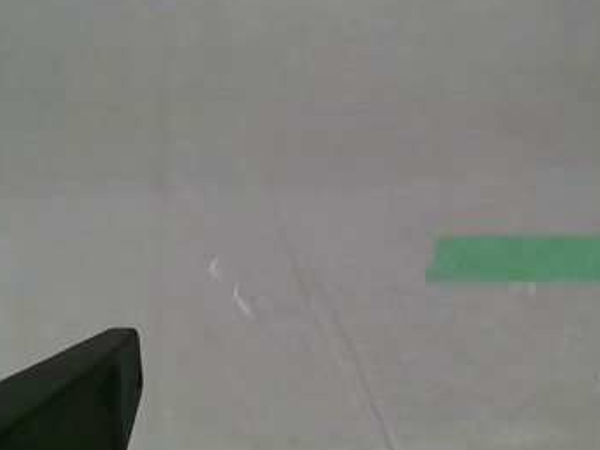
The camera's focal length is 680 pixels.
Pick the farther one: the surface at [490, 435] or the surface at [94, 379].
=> surface at [490, 435]
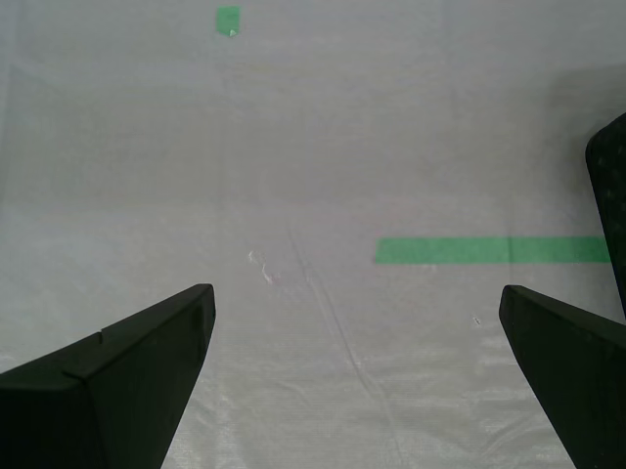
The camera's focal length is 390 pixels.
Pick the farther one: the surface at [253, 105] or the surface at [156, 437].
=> surface at [253, 105]
